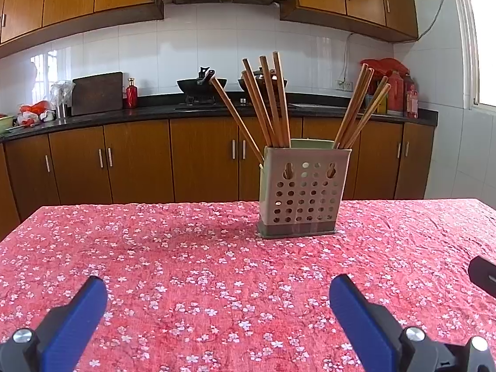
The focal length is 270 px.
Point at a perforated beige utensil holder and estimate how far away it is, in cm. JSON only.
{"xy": [302, 184], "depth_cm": 39.0}
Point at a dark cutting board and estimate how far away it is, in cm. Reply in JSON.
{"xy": [96, 94], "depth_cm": 177.3}
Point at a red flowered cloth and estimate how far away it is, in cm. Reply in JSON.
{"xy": [219, 362], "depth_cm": 21.3}
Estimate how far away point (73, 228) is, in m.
0.45
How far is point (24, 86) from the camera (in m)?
1.72
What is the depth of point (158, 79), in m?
1.84
